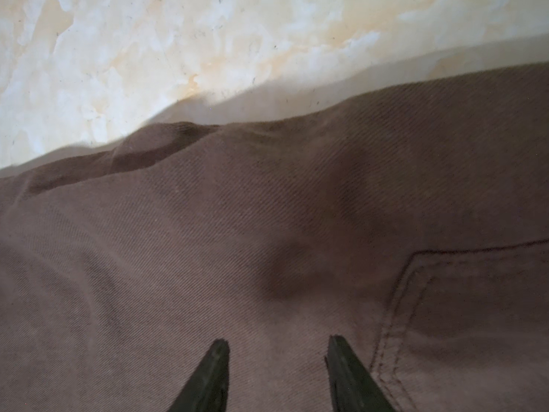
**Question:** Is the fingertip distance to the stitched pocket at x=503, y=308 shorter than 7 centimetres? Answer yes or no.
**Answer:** No

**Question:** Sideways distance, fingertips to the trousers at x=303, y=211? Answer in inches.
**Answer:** 0.4 inches to the right or so.

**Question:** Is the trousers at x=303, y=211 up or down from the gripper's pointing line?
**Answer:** Shift up.

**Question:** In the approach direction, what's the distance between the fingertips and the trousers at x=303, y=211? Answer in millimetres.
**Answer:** About 30 millimetres.

